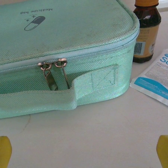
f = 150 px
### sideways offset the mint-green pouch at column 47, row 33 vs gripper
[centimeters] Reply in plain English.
For the fingers to line up with the mint-green pouch at column 47, row 33, the hand should shift 4 centimeters to the left.

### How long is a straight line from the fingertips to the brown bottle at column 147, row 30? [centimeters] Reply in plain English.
The gap between the jaw tips and the brown bottle at column 147, row 30 is about 18 centimeters.

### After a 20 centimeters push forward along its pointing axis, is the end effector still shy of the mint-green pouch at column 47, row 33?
No.

